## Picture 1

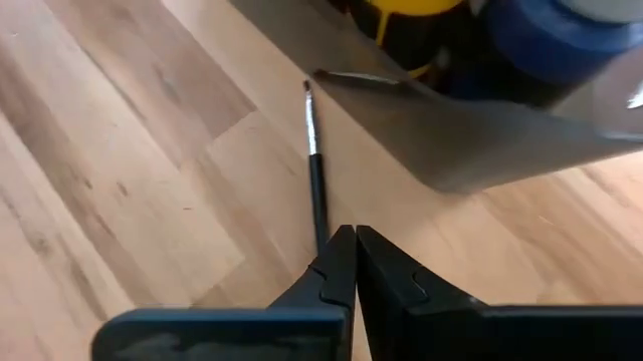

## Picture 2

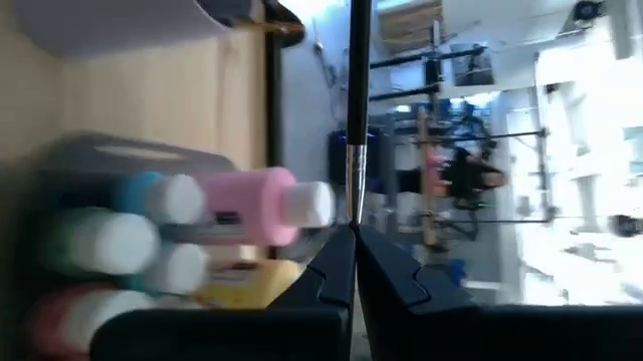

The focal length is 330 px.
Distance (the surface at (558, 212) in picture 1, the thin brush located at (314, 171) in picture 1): 0.104m.
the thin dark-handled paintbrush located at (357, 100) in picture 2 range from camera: 0.098m.
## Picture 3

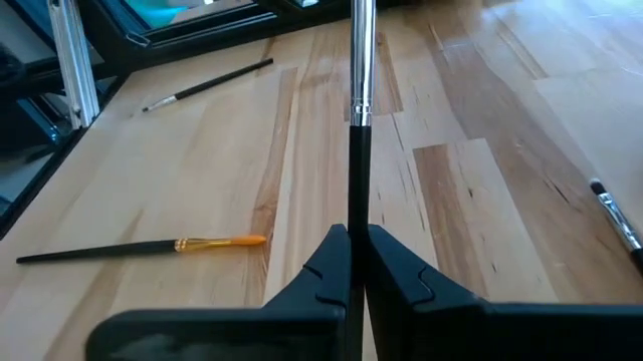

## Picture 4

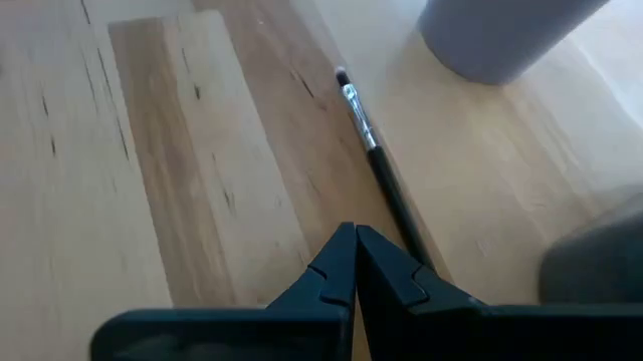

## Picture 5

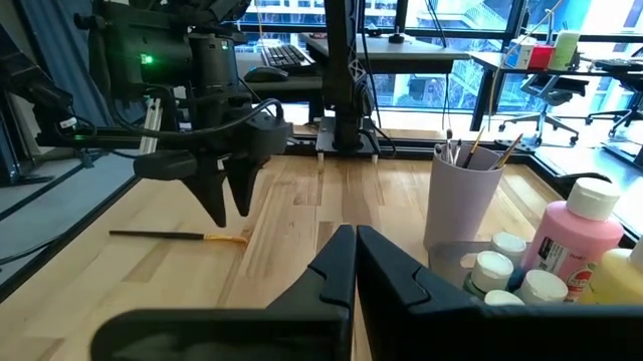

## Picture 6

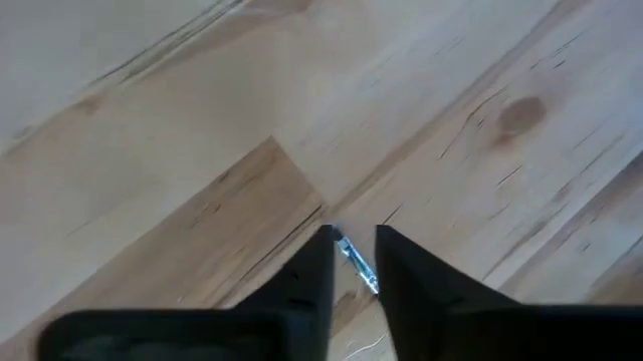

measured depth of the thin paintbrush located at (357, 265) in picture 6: 0.148m.
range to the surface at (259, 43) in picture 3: 0.371m.
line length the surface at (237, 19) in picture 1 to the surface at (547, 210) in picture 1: 0.167m.
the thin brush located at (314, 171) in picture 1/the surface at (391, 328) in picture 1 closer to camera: The surface at (391, 328) in picture 1.
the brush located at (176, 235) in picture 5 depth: 0.426m.
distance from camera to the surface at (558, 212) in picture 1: 0.136m.
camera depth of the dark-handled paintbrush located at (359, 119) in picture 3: 0.089m.
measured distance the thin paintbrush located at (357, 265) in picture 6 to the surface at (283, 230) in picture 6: 0.038m.
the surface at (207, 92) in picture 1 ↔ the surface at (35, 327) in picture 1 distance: 0.114m.
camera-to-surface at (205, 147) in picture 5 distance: 0.325m.
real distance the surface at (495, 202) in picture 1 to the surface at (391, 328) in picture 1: 0.094m.
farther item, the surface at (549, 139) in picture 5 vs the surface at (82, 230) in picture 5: The surface at (549, 139) in picture 5.
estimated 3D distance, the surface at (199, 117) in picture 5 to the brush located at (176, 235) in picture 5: 0.181m.
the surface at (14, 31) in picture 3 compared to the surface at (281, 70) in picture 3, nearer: The surface at (281, 70) in picture 3.
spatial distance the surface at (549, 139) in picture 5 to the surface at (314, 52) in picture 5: 2.930m.
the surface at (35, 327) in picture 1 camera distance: 0.122m.
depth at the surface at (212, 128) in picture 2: 0.355m.
